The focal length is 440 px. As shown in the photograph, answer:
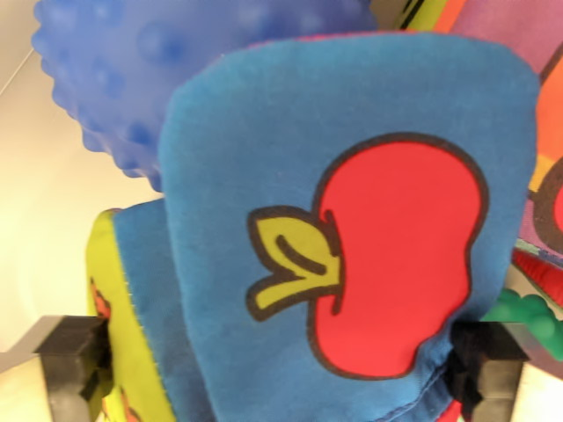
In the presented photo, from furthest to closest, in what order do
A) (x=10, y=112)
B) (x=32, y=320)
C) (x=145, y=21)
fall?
1. (x=32, y=320)
2. (x=10, y=112)
3. (x=145, y=21)

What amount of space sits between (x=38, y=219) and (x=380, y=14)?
0.152 meters

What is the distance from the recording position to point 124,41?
0.087 metres

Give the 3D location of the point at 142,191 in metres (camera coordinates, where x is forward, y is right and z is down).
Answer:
(0.176, -0.058, -0.009)

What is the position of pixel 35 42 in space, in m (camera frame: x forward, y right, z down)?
(0.100, -0.057, -0.038)

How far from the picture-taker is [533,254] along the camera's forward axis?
11.1 centimetres

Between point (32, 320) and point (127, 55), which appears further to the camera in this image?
point (32, 320)

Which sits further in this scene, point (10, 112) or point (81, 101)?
point (10, 112)

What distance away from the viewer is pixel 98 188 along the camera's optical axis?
0.579 feet

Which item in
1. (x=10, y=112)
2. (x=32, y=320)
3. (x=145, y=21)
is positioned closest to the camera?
(x=145, y=21)

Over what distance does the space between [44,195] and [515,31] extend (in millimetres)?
169

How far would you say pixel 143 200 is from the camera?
7.01 inches

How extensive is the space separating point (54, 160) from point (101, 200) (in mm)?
23

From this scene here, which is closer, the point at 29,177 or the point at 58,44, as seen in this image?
the point at 58,44

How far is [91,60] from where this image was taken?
3.63 inches

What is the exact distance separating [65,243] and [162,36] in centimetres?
12.9

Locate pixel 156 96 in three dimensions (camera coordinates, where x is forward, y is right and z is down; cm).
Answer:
(9.1, -2.7, -2.4)

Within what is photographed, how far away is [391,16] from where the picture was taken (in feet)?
0.497

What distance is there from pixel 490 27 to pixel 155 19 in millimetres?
67

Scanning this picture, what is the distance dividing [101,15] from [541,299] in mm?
162

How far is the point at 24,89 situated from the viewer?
0.505 feet

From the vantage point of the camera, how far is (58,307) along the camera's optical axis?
194 mm

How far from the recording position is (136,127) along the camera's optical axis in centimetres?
9.7
